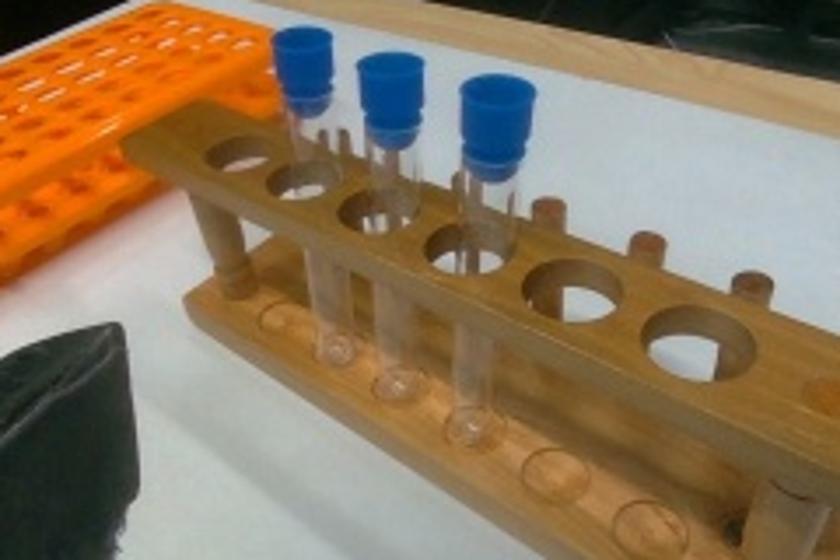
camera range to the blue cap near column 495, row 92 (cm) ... 16.6
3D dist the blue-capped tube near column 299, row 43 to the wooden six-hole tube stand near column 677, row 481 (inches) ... 6.2
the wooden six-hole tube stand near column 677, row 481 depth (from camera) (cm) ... 21.3
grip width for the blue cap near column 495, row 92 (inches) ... 0.6
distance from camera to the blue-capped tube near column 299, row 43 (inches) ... 7.6
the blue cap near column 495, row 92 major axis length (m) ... 0.023
